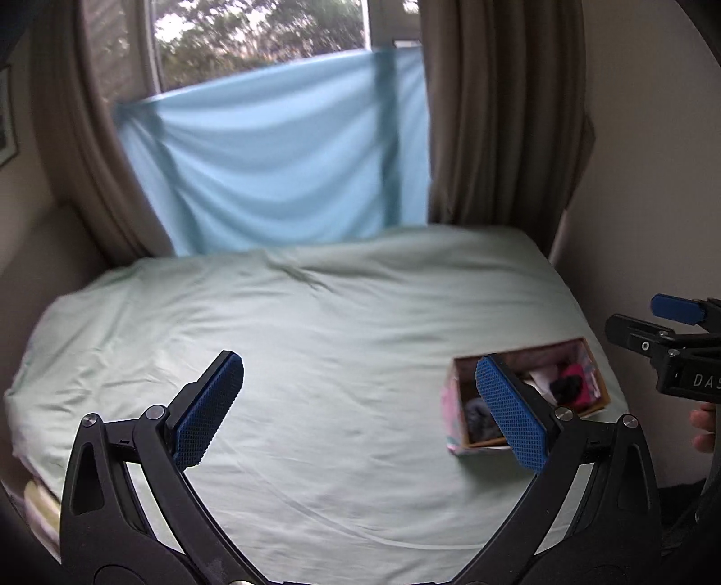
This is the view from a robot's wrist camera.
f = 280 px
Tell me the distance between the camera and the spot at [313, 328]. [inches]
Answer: 27.2 inches
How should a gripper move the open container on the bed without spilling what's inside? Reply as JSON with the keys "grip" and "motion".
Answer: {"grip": "hold one side wall firmly but gently", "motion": "keep it level and move it slowly"}
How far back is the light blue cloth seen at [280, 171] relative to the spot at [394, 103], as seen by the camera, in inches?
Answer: 4.6 inches
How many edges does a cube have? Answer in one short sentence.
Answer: A cube has twelve edges.
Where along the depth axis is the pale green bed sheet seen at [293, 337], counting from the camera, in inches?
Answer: 26.6 inches
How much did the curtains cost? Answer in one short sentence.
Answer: The photo can't show what the curtains cost.
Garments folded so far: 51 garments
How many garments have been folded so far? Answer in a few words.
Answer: 51 garments
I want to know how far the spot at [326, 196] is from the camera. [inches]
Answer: 37.9 inches
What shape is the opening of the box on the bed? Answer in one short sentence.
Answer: The box's opening is rectangular.
